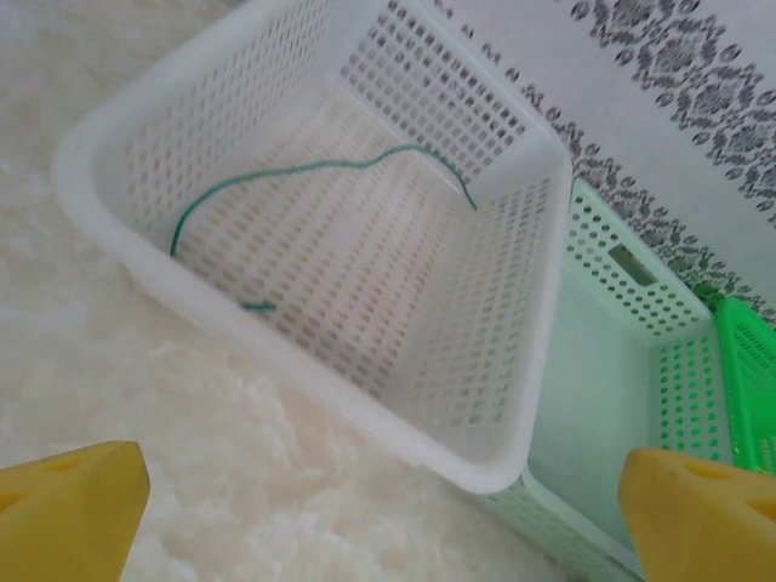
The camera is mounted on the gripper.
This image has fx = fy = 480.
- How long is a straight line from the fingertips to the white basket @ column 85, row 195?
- 160 mm
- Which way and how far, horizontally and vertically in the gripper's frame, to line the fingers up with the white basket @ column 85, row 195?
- 114 mm to the left, 27 mm up
